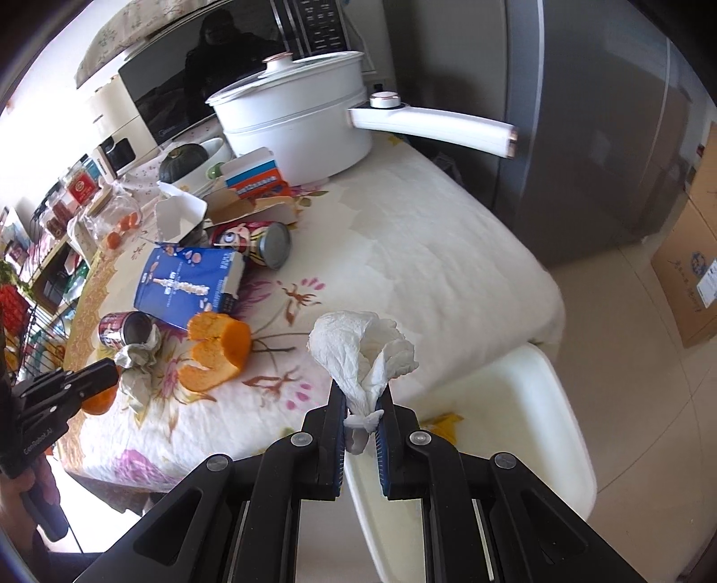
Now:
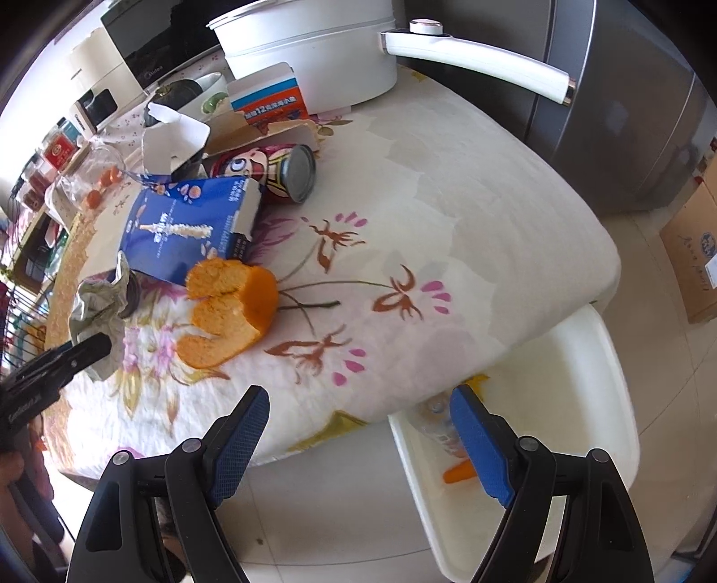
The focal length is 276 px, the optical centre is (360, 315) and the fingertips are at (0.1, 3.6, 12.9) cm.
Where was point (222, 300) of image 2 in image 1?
[214, 343]
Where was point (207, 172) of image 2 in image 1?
[208, 237]
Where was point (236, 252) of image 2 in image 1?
[225, 307]
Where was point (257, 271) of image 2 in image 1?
[235, 325]
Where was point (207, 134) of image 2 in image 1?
[205, 210]
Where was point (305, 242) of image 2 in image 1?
[277, 301]
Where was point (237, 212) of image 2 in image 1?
[226, 277]
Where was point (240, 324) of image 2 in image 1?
[225, 361]
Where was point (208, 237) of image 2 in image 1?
[205, 294]
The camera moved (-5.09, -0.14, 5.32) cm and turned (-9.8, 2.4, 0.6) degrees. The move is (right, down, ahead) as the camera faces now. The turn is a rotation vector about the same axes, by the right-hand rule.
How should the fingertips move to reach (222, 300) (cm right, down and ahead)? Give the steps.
Match in image 1: (214, 343)
Lens distortion: too large to triangulate
Estimated depth ≈ 17.3 cm
Right of the camera ≈ -9.5 cm
Down from the camera ≈ -1.0 cm
From the fingertips = (right, down, depth) - fingertips = (-9.5, -1.0, 17.3) - (0.1, 3.6, 12.9) = (-9.6, -4.6, 4.4) cm
Between the fingers? no
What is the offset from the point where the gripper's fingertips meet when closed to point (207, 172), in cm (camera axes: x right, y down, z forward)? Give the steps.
Match in image 1: (208, 237)
Lens distortion: too large to triangulate
Estimated depth ≈ 20.8 cm
Right of the camera ≈ -14.5 cm
Down from the camera ≈ -13.6 cm
From the fingertips = (right, down, depth) - fingertips = (-14.5, -13.6, 20.8) - (0.1, 3.6, 12.9) = (-14.6, -17.2, 7.9) cm
Between the fingers? no
